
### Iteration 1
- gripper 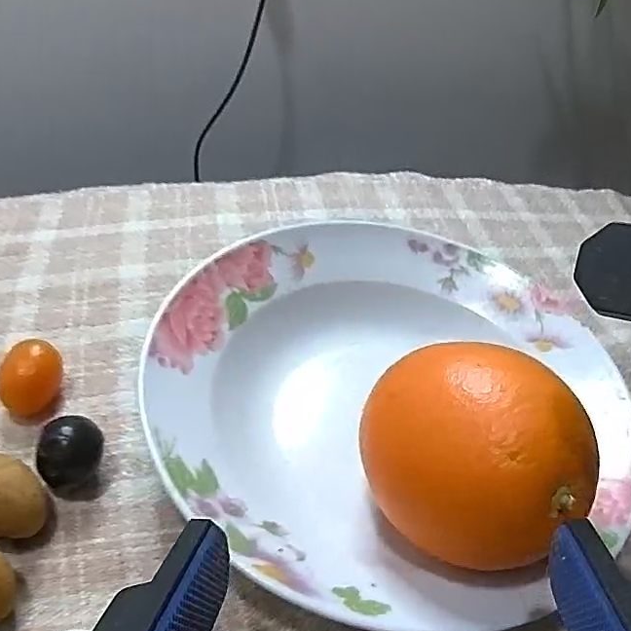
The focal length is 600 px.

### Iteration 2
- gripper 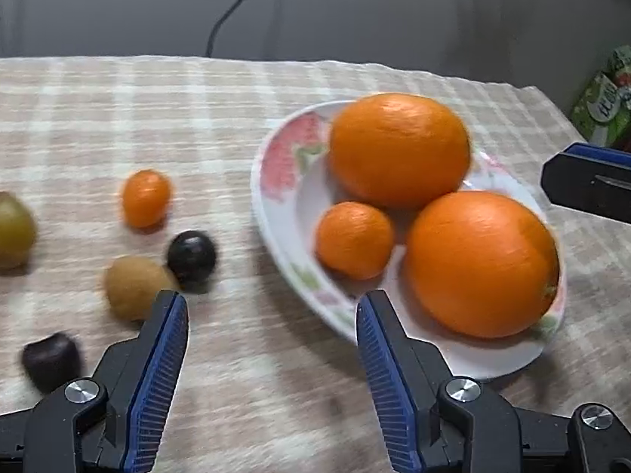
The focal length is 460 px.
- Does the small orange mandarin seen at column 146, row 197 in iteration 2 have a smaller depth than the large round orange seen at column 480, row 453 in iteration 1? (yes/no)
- No
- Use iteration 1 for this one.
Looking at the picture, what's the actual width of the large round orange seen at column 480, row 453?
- 6.5 cm
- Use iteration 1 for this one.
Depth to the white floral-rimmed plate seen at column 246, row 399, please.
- 20.7 cm
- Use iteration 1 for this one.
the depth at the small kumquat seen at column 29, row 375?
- 18.2 cm
